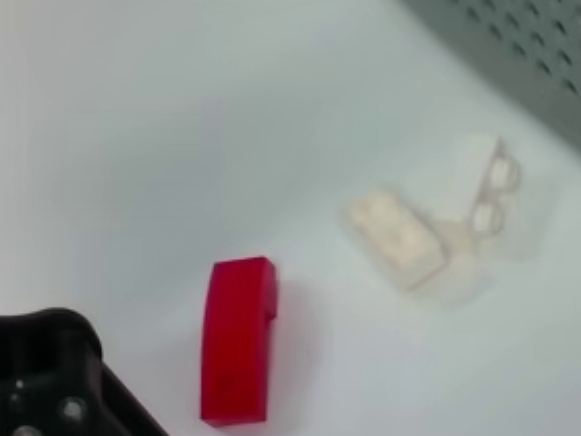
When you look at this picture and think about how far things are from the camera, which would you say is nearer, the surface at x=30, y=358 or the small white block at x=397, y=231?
surface at x=30, y=358

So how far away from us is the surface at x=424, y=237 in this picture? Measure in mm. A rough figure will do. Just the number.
335

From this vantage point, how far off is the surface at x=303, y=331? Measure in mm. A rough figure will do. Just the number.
339

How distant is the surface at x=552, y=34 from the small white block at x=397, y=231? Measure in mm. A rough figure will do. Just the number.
73

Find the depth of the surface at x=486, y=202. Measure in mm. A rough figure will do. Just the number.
338

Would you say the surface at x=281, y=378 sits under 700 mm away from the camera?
Yes

